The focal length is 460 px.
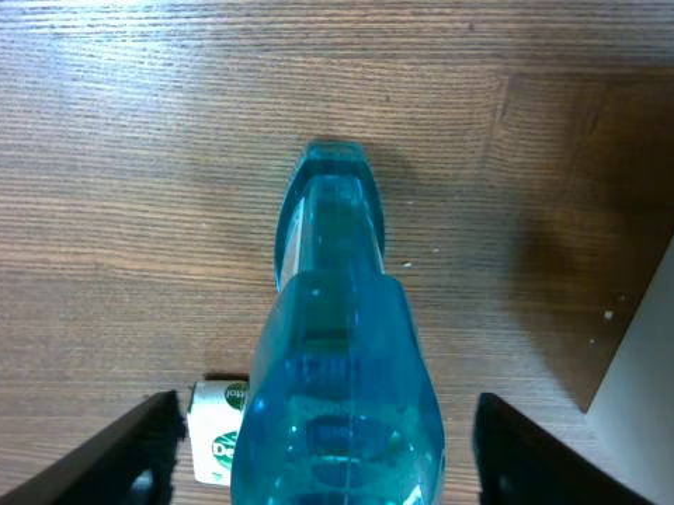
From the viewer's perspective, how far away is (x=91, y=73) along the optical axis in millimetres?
166

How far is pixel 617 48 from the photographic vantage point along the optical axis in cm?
16.4

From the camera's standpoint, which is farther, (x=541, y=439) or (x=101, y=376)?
(x=101, y=376)

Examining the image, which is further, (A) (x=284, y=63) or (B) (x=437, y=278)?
(B) (x=437, y=278)

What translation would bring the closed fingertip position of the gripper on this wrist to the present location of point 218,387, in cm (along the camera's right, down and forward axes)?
(-5.7, 3.4, 13.1)

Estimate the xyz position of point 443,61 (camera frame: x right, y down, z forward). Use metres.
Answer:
(0.039, -0.070, 0.166)

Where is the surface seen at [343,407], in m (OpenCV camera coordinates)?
(0.001, 0.022, 0.066)

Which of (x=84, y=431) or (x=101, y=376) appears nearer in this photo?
(x=101, y=376)

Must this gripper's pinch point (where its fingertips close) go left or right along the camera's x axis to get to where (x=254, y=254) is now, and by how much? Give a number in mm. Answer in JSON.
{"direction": "left", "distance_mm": 34}

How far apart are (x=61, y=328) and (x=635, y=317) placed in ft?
0.922

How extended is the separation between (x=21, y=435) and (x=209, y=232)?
18.4cm

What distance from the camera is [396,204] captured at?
0.631ft

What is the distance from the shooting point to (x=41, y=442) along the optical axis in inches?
10.36

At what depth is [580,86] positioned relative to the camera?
0.170 metres

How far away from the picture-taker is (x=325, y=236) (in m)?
0.111

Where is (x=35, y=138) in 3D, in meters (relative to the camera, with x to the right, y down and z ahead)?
(-0.120, -0.046, 0.178)

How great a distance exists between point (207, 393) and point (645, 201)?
215mm

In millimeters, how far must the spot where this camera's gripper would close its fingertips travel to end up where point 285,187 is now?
113

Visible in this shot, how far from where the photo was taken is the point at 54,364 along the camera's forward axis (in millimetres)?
234

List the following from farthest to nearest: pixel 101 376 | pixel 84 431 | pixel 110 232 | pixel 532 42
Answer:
1. pixel 84 431
2. pixel 101 376
3. pixel 110 232
4. pixel 532 42

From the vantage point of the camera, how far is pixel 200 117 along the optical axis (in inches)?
6.86

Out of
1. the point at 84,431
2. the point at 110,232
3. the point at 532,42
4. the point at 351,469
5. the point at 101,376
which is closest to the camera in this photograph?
the point at 351,469

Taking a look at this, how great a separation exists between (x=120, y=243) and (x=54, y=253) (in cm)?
3.2

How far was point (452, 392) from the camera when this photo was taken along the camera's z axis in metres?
0.245

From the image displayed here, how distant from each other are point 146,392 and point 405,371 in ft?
0.703

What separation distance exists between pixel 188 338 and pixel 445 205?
0.457 ft

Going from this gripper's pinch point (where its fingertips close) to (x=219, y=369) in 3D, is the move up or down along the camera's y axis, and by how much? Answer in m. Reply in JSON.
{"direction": "down", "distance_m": 0.027}
